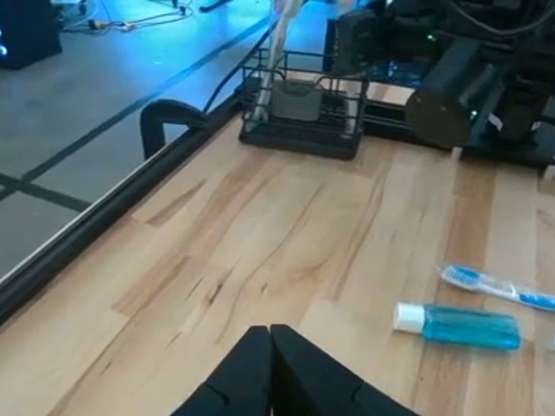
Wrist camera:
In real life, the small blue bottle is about 9.0 centimetres long.
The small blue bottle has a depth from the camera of 35.5 centimetres.
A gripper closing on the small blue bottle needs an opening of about 2.7 centimetres.
